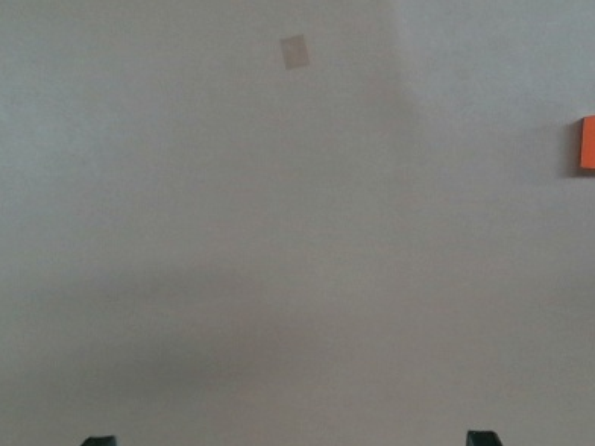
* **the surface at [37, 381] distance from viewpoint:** 0.627 metres
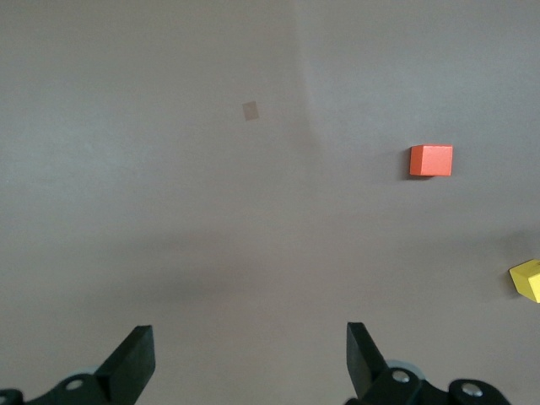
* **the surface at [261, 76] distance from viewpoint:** 0.554 metres
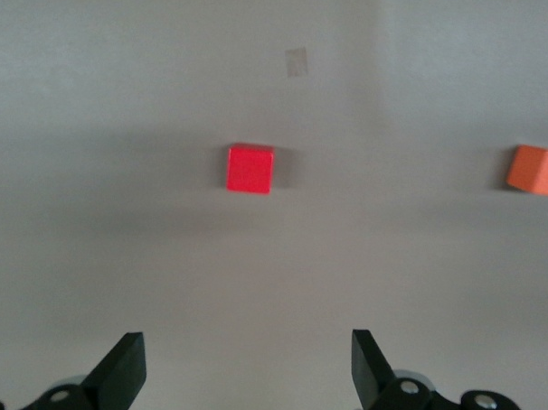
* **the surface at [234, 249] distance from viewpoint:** 0.464 metres
